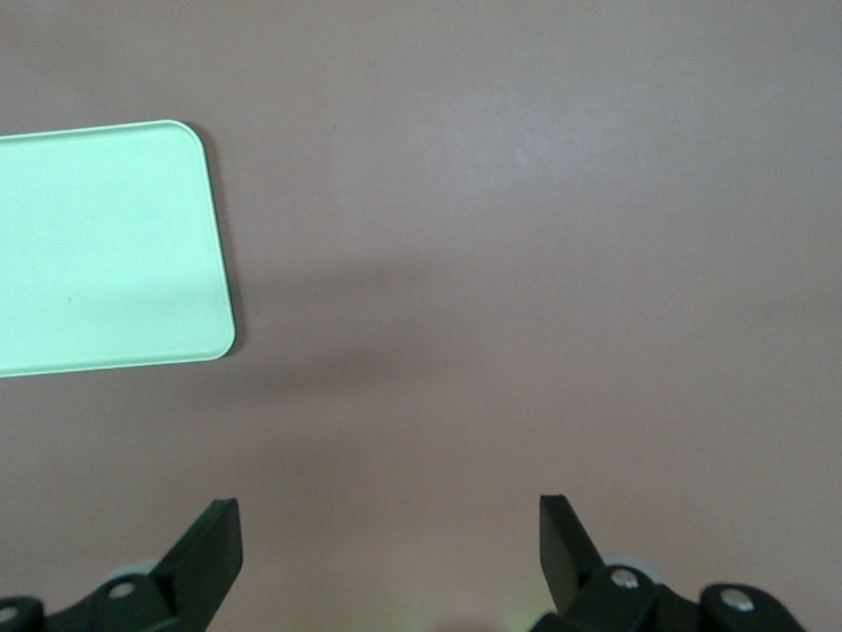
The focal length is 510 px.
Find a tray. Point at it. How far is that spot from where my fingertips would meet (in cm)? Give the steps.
Where the fingertips would meet: at (390, 503), depth ≈ 16.4 cm
Tray: at (112, 269), depth ≈ 57.6 cm
Ahead = object depth - fingertip depth = 57.6 - 16.4 = 41.2 cm
Right of the fingertips ≈ -34.5 cm
Down from the fingertips ≈ -11.5 cm
Straight-line distance = sqrt(ahead^2 + right^2 + down^2) = sqrt(41.2^2 + (-34.5)^2 + (-11.5)^2) = 55.0 cm
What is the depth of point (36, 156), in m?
0.550
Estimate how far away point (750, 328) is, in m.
0.578
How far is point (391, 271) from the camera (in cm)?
57.4
